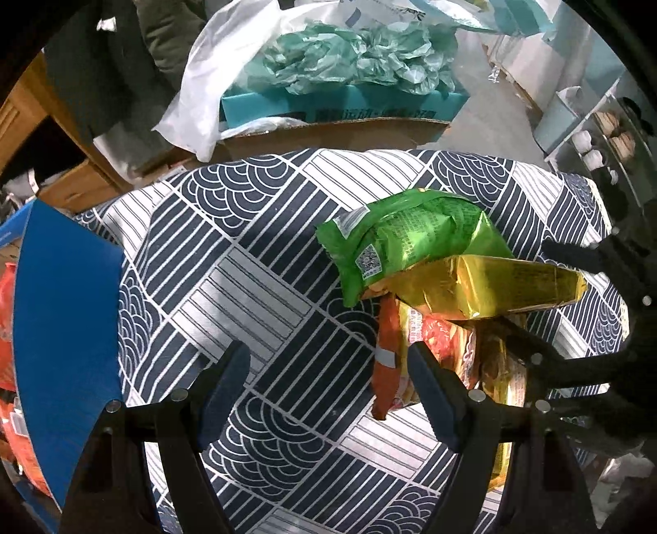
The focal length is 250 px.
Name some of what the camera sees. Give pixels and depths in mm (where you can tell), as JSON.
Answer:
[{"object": "blue box", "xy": [66, 349]}, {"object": "table", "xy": [255, 263], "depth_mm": 170}, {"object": "red pack", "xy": [435, 349]}]

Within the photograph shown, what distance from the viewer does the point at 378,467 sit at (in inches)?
5.75

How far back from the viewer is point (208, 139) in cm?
24.7

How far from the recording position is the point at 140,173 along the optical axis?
0.469m

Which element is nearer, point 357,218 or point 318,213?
point 357,218

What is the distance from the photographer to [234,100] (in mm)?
215

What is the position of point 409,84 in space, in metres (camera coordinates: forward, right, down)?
(0.209, 0.092, -0.213)

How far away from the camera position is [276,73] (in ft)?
0.638

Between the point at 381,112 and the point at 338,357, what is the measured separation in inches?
11.81

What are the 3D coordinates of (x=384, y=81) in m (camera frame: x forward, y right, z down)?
(0.209, 0.062, -0.214)

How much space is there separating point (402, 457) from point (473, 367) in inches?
3.48

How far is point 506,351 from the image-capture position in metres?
0.142

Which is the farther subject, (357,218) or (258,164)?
(258,164)

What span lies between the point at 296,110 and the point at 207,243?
198 mm

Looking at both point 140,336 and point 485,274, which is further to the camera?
point 140,336

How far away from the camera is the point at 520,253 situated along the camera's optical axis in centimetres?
19.0

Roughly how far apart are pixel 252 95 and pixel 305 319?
240 millimetres

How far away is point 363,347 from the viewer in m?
0.169
